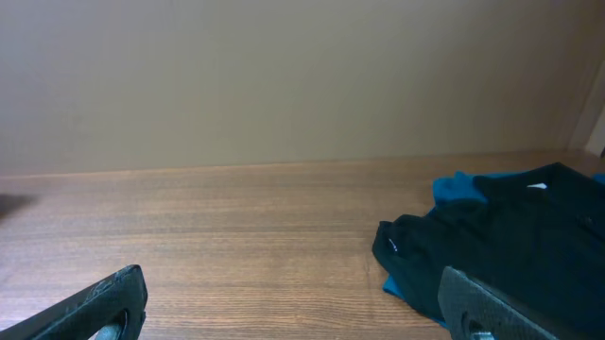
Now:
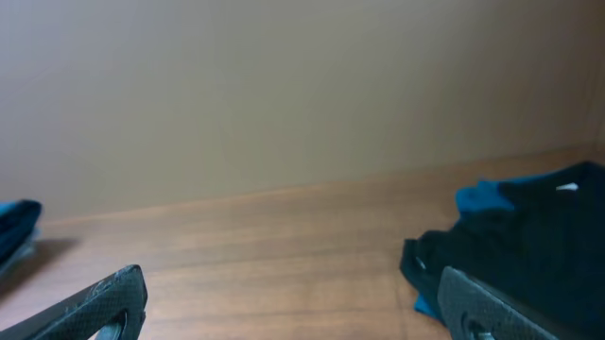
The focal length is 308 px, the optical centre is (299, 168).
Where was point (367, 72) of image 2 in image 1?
[358, 51]
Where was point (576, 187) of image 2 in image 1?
[545, 186]
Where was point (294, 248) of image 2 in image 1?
[267, 223]
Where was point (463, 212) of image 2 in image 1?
[438, 200]
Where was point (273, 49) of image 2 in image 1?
[264, 14]
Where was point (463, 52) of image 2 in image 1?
[456, 42]
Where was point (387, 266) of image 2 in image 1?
[359, 246]
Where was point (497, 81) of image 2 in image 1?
[485, 76]
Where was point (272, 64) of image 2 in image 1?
[262, 31]
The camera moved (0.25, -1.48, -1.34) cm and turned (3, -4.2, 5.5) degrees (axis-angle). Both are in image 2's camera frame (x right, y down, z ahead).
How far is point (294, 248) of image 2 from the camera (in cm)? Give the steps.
Same point in image 1: (267, 223)
Lens distortion: small
Without the rotation = (267, 223) rotated by (-3, 4.2, -5.5) degrees = (296, 241)
Shift in y = 241 - 248 = -7 px, too small to triangulate
Depth by eye ≈ 45.5 cm
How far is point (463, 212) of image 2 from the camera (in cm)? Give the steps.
Same point in image 1: (438, 200)
Lens distortion: small
Without the rotation = (438, 200) rotated by (-3, 4.2, -5.5) degrees = (470, 203)
Shift in y = 203 - 212 = -9 px, too small to triangulate
Depth by eye ≈ 42.7 cm
